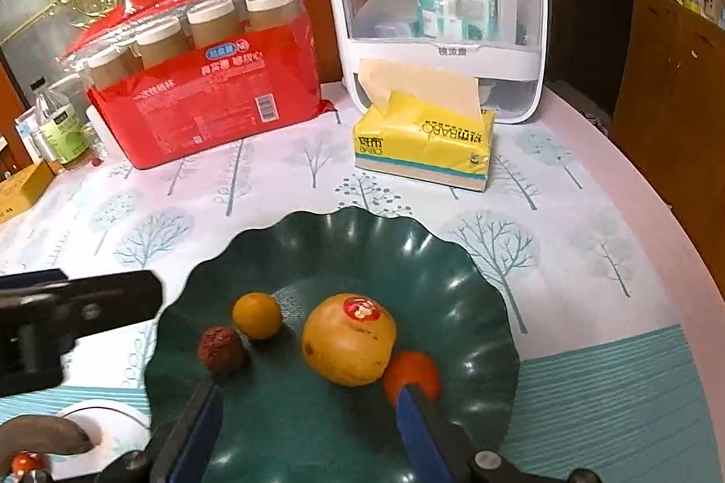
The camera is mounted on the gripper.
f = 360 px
Does the large yellow-orange fruit located at [348, 338] stretch wider than 30 millimetres? (yes/no)

yes

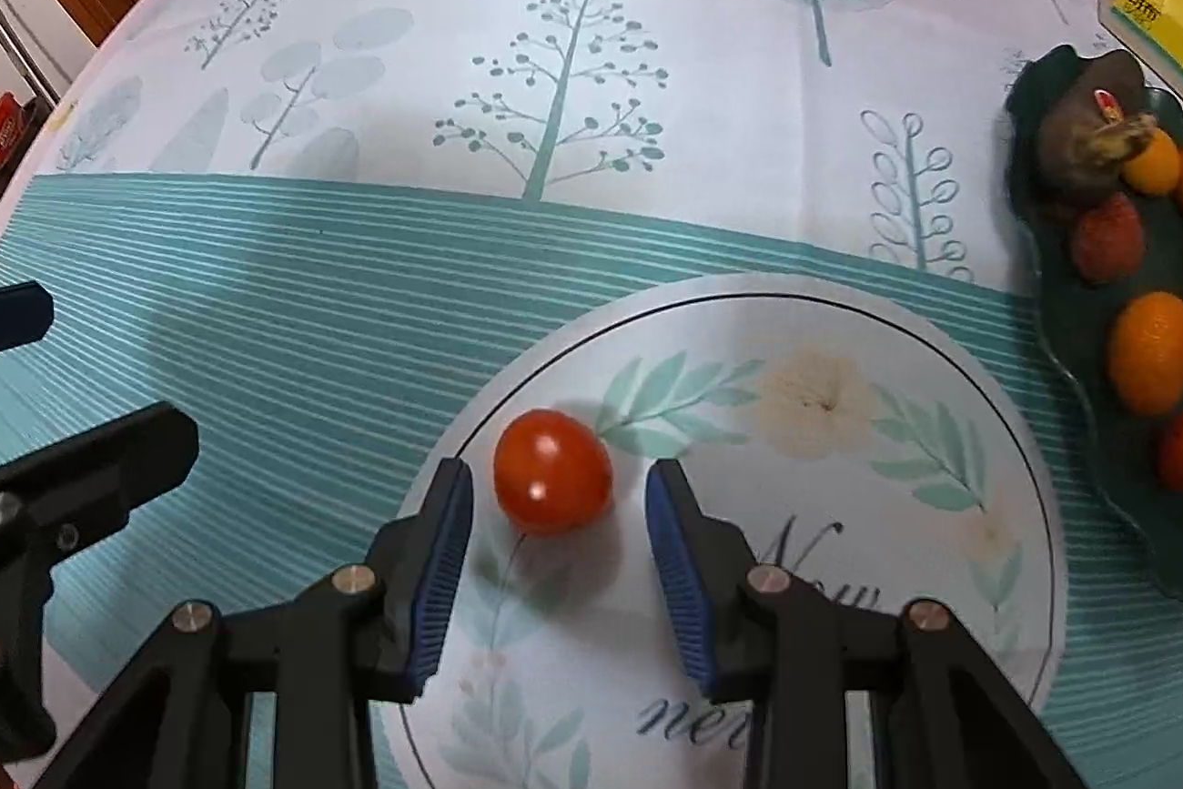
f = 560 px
Does the round red tomato located at [553, 468] stretch wider than 10 millimetres? (yes/no)

yes

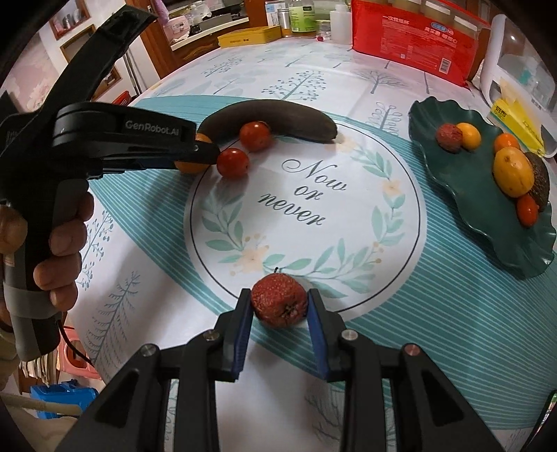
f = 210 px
Does the dark red fruit located at [279, 300] stretch wider than 12 millimetres? (yes/no)

yes

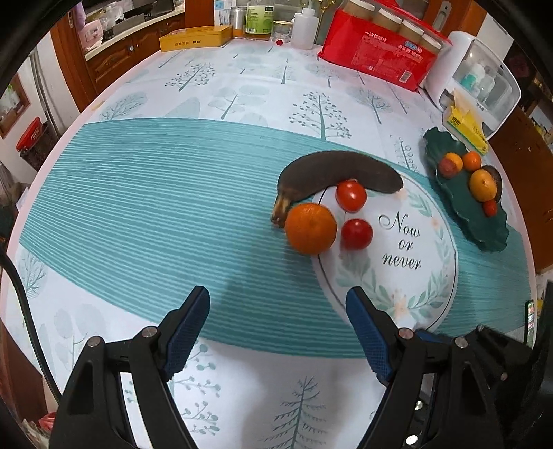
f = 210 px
Does the orange fruit located at [310, 226] stretch wider than 54 millimetres? (yes/no)

no

